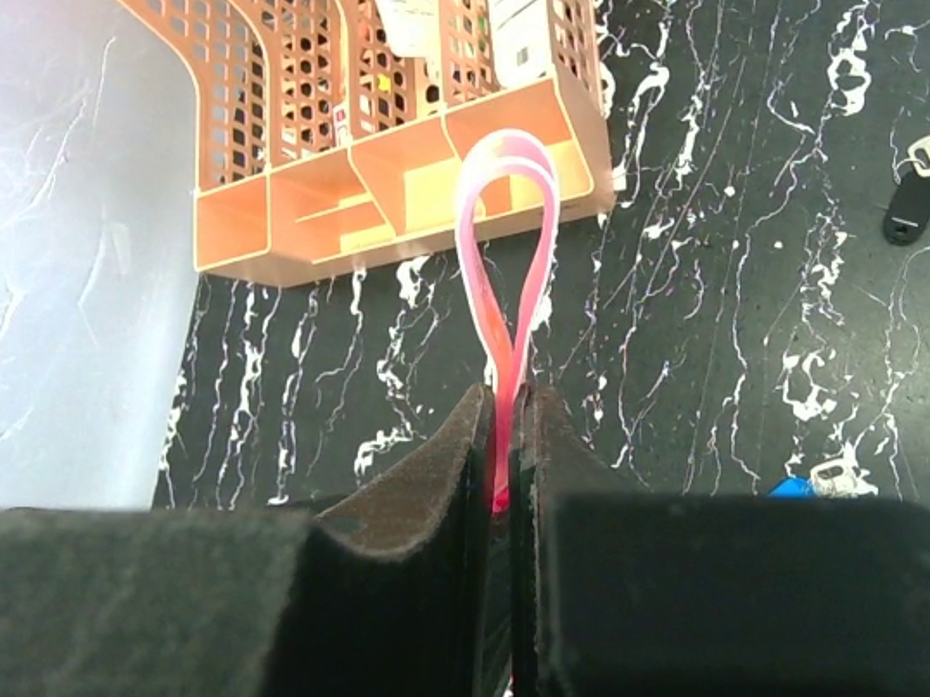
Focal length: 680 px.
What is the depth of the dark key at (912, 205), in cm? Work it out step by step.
Actual size: about 4.4 cm
Edge pixels: (895, 245), (924, 178)
Size in pixels = sqrt((924 - 895)^2 + (245 - 178)^2) = 73 px
Depth = focal length * actual size / size in pixels = 680 * 4.4 / 73 = 41.0 cm
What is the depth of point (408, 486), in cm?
8.7
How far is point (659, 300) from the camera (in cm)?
46.0
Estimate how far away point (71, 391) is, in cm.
60.9
